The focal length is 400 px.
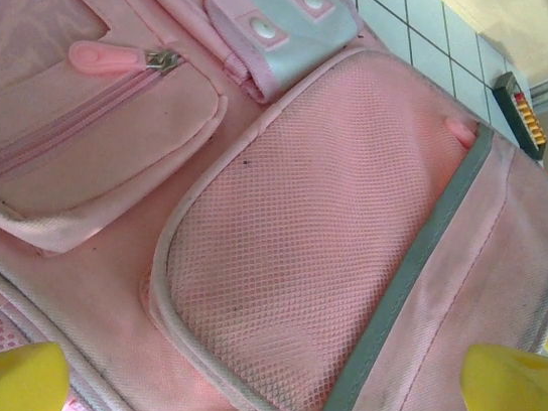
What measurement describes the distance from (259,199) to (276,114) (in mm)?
45

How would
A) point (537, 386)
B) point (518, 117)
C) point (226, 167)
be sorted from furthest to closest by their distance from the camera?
point (518, 117) → point (226, 167) → point (537, 386)

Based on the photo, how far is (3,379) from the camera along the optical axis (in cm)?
7.0

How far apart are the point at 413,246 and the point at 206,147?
106mm

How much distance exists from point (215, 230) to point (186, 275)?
0.067 feet

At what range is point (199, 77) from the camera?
193 mm

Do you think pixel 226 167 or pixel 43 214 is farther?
pixel 226 167

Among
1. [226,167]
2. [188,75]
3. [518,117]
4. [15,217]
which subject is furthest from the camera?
[518,117]

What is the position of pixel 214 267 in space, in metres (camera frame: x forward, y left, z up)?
(0.143, 0.022, -0.023)

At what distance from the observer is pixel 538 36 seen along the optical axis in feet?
2.226

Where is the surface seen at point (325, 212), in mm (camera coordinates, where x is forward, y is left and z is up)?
(176, -22, -3)

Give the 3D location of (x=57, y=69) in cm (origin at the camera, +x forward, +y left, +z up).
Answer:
(16.2, 8.9, 5.6)

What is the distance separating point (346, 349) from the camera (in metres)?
0.154

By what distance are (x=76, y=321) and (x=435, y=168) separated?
18.8cm

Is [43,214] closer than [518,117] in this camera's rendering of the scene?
Yes

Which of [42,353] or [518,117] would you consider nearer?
[42,353]

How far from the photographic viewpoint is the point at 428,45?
54.3 centimetres

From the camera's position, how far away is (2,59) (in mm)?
150

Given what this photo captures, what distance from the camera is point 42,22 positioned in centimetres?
16.5

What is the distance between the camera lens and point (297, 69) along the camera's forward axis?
217 millimetres

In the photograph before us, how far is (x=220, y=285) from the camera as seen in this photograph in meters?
0.141

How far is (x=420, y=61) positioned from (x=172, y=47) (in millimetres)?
410

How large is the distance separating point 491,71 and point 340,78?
0.571 metres
